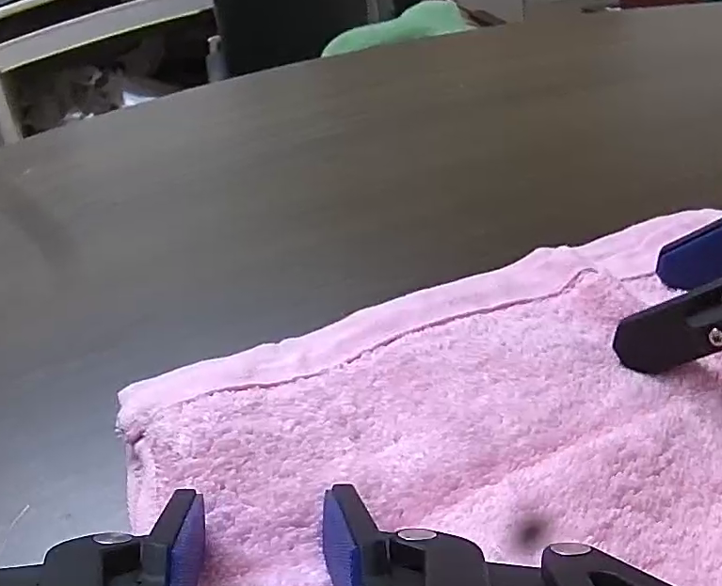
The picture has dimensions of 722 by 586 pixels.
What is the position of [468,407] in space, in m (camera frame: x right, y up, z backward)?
(0.030, -0.031, -0.189)

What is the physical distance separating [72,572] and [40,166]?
41.7 cm

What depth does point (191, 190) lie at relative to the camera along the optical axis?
1.198 feet

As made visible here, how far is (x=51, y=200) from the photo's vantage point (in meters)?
0.39

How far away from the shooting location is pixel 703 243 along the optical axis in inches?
7.83

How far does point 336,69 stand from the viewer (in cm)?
53.5

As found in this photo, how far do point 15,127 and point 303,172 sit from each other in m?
1.24

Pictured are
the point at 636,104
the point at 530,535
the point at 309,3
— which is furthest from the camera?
the point at 309,3

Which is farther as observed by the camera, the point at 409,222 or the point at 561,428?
the point at 409,222

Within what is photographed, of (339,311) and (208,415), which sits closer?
(208,415)

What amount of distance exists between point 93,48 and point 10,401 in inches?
58.65

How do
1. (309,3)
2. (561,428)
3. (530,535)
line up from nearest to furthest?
(530,535) → (561,428) → (309,3)

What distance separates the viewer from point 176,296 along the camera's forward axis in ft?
0.90

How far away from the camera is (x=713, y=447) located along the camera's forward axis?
0.540 ft

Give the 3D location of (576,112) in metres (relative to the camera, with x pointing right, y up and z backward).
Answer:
(0.133, 0.110, -0.405)

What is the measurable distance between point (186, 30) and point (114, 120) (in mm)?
1274

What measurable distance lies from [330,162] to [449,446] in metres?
0.23

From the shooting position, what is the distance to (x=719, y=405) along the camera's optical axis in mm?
177

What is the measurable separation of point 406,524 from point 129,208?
10.31 inches

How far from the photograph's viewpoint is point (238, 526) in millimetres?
153

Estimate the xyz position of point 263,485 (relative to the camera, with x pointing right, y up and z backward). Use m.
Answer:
(-0.024, -0.049, -0.171)

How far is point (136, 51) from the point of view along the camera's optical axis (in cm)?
161.1

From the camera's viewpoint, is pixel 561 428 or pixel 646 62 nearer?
pixel 561 428
